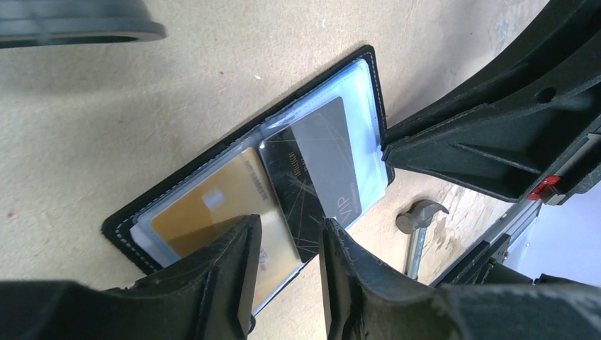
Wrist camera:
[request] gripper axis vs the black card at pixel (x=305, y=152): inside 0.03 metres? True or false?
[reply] True
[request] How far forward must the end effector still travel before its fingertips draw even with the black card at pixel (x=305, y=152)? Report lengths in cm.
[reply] About 3.1 centimetres
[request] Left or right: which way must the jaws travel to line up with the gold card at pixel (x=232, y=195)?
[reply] Left
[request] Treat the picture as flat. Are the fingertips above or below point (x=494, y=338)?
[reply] Above
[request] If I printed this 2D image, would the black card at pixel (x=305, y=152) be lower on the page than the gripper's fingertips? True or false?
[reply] False
